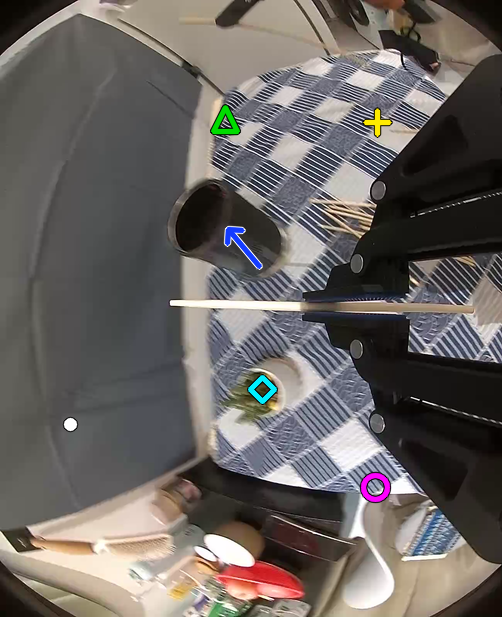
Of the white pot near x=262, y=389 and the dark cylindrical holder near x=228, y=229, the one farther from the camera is the white pot.
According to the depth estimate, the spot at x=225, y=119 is 46.6cm from the camera.
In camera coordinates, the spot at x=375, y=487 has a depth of 26.9cm.
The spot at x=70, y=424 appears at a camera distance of 24.2cm.
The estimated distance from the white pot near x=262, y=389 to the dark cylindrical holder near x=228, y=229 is 20.4cm.
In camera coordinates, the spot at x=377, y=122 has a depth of 29.3cm.
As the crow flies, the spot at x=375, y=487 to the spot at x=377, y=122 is 64.3cm.
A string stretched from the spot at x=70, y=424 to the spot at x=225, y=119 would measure 72.3cm.
